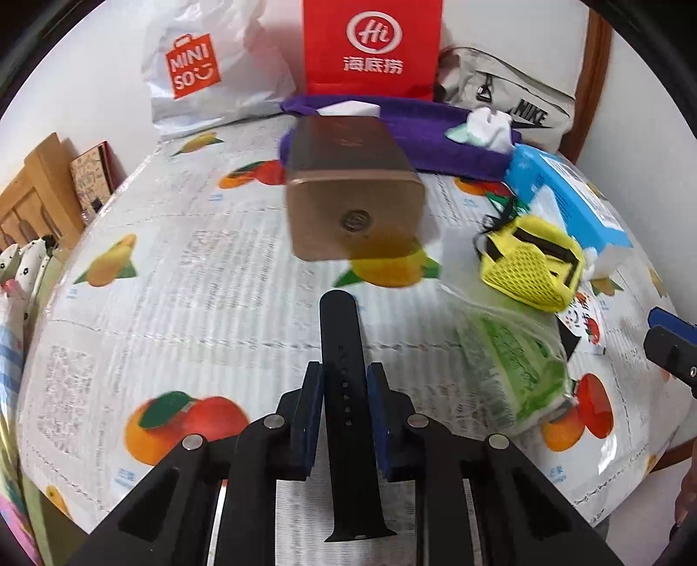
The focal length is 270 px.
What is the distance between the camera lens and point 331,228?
0.157 m

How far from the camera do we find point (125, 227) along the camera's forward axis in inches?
7.89

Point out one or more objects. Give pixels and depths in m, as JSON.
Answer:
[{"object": "black strap", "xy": [341, 370], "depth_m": 0.128}, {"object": "counter", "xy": [174, 305], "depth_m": 0.153}, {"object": "bronze box", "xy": [353, 208], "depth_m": 0.146}]

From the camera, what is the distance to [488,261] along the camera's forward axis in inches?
5.66

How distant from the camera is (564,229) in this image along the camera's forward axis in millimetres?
170

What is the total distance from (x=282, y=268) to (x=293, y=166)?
0.067m

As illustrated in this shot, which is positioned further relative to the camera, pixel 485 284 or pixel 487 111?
pixel 487 111

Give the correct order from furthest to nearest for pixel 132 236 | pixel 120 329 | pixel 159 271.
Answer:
pixel 132 236
pixel 159 271
pixel 120 329

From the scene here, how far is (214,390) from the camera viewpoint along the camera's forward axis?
125 millimetres

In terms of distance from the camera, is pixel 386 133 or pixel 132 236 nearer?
pixel 386 133

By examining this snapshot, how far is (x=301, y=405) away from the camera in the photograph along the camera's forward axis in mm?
88

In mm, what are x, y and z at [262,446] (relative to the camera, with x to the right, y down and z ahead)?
(-24, 41, 66)

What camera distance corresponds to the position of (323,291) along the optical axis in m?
0.163

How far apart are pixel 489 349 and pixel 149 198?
0.345 meters

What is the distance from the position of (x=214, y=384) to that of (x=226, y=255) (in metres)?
0.094

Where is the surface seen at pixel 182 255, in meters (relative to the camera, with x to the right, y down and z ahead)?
(-0.125, -0.036, 0.177)

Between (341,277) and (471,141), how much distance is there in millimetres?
309

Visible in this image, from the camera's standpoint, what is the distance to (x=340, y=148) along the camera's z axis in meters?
0.149
